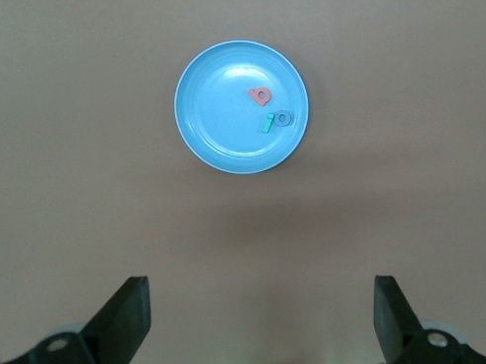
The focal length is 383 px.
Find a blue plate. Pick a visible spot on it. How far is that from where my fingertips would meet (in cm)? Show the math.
Where the fingertips would meet: at (263, 284), depth ≈ 16.4 cm
Blue plate: at (205, 136), depth ≈ 58.7 cm
Ahead = object depth - fingertip depth = 58.7 - 16.4 = 42.3 cm
Right of the fingertips ≈ -11.5 cm
Down from the fingertips ≈ -6.8 cm
Straight-line distance = √(ahead² + right² + down²) = √(42.3² + (-11.5)² + (-6.8)²) = 44.4 cm
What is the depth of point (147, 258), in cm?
63.4
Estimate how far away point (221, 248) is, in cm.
62.8
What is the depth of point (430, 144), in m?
0.592
